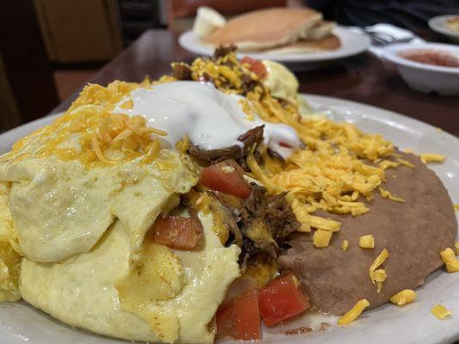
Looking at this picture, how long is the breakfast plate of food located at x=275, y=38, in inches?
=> 9.0
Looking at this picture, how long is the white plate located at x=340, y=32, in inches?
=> 9.1
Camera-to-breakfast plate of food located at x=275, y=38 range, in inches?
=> 31.6
